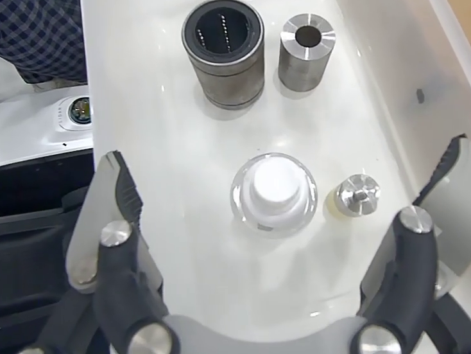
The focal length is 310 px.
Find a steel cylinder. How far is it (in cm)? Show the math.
Pixel: (307, 51)
Edges: (280, 43), (327, 62)
Apparent span = √((327 - 280)² + (62 - 43)²) = 51 px
Physical span ≈ 3.5 cm
Depth = focal length × physical span / apparent span = 310 × 3.5 / 51 = 21.3 cm
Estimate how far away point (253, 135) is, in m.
0.25
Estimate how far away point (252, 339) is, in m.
0.20
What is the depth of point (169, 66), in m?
0.26
